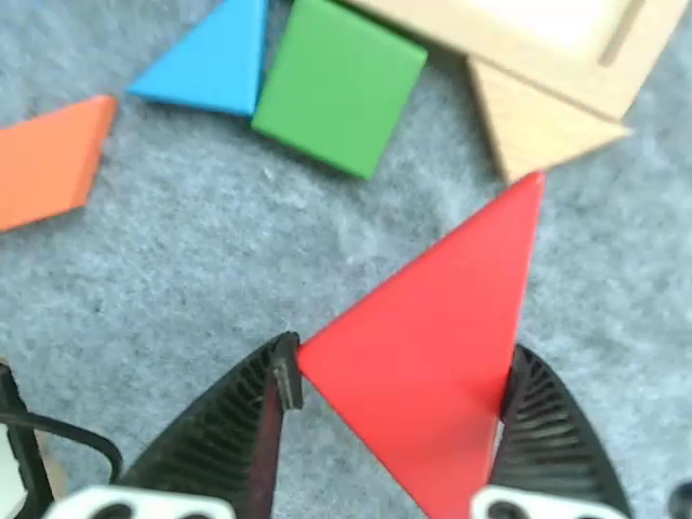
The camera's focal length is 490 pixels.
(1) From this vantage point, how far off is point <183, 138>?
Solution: 14.0cm
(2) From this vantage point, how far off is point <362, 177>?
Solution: 13.3cm
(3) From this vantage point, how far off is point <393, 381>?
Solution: 11.1cm
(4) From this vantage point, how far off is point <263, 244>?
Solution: 15.0cm
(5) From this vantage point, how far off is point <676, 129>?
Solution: 13.3cm
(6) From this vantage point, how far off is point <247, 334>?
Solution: 16.0cm
